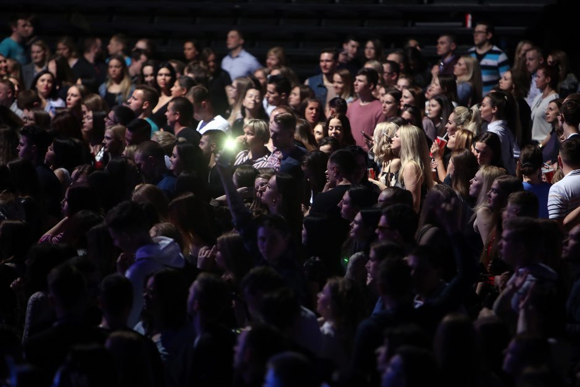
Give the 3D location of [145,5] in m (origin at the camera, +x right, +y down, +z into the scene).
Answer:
(-2.58, -3.35, 30.66)

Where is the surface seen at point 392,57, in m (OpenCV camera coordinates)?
(1.36, -1.82, 22.92)

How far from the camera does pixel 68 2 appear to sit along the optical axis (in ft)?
102

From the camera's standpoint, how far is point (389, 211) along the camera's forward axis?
1008 centimetres

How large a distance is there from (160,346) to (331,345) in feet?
2.96

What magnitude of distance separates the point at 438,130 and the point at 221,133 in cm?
297

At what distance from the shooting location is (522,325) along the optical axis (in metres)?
8.26

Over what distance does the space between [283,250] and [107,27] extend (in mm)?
20897

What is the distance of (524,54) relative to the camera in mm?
21687

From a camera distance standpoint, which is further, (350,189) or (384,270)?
(350,189)

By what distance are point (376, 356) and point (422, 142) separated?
6573 millimetres

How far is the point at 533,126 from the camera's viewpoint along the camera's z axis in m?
19.5

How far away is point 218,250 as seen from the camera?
35.1 feet

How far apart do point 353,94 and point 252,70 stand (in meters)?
4.43

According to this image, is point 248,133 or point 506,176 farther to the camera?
point 248,133

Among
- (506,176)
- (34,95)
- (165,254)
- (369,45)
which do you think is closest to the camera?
(165,254)

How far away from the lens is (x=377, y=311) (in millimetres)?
9156

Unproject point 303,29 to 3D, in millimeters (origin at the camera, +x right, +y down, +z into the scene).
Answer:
(237, -2795, 29344)

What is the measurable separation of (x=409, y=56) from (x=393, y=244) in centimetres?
1466

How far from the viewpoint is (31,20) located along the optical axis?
27187mm

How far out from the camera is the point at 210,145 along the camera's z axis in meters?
15.9

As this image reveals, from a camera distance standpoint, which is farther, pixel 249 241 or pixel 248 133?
pixel 248 133

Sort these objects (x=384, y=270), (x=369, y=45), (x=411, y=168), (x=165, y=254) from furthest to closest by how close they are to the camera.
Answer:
(x=369, y=45) > (x=411, y=168) > (x=165, y=254) > (x=384, y=270)
